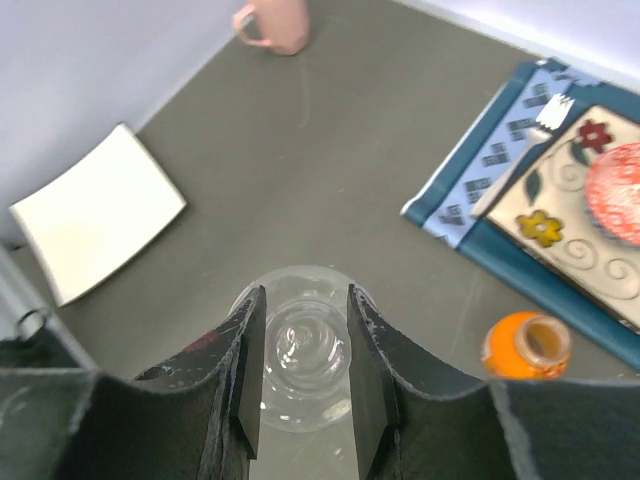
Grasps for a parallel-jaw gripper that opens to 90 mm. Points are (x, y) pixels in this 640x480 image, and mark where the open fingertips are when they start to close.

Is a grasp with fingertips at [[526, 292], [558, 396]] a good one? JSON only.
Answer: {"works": true}

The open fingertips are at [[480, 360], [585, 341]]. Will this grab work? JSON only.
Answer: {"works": true}

